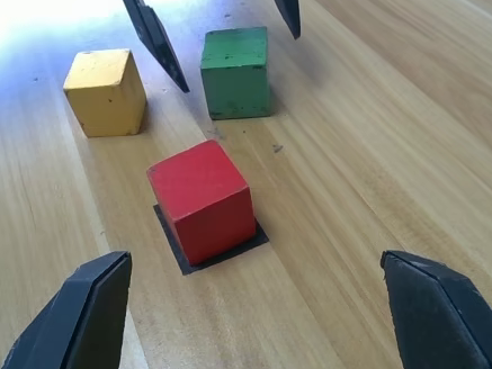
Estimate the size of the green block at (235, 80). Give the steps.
Actual span ≈ 5.5 cm
Opposite edges: (233, 29), (237, 117)
Span in the image = sqrt((237 - 233)^2 + (117 - 29)^2) = 88 px
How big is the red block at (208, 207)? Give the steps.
Actual span ≈ 5.5 cm
Opposite edges: (181, 151), (229, 248)
Span in the image = sqrt((229 - 181)^2 + (248 - 151)^2) = 108 px
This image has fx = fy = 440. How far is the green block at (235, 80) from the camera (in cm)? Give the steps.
Depth = focal length * actual span / span in the image = 440 * 5.5 / 88 = 27.5 cm
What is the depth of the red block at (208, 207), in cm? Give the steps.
Depth = focal length * actual span / span in the image = 440 * 5.5 / 108 = 22.4 cm
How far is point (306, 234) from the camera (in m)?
0.23
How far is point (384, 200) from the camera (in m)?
0.24
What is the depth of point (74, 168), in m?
0.29
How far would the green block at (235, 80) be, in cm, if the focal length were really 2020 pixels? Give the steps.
Depth = focal length * actual span / span in the image = 2020 * 5.5 / 88 = 126.2 cm
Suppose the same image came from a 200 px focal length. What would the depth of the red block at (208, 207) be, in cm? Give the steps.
Depth = focal length * actual span / span in the image = 200 * 5.5 / 108 = 10.2 cm
